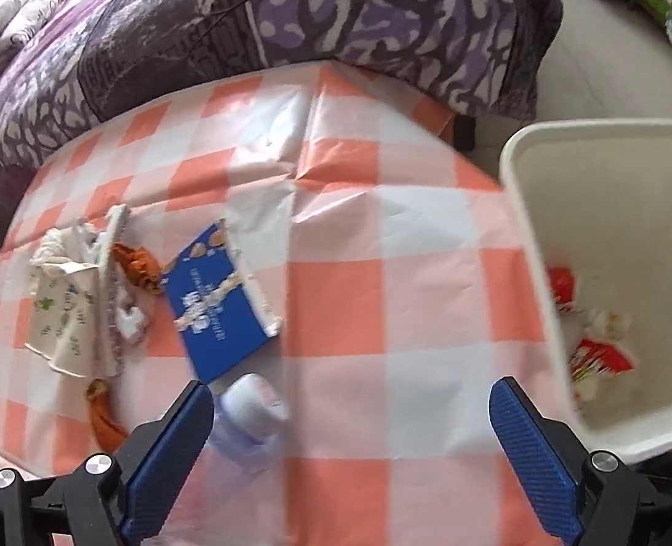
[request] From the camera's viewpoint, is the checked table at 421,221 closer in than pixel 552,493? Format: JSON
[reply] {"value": false}
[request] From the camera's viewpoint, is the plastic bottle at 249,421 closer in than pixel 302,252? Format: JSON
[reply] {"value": true}
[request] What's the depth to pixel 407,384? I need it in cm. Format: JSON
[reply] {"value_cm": 18.7}
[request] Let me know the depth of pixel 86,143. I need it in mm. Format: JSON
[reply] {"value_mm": 396}
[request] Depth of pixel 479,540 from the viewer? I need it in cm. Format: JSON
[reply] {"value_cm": 14.4}
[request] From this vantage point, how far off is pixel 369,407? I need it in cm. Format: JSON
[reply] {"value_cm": 18.8}
